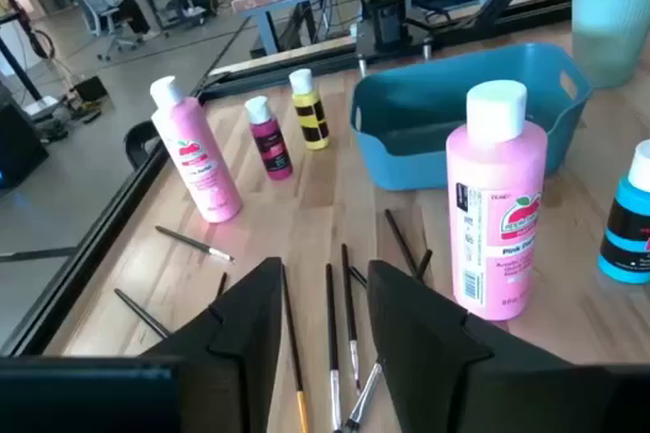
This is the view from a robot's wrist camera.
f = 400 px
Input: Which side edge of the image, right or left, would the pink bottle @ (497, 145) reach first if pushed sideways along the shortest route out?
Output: right
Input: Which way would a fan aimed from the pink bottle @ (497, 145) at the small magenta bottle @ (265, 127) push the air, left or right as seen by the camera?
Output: left
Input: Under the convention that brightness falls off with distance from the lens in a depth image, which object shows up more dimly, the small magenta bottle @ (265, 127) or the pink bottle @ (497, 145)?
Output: the small magenta bottle
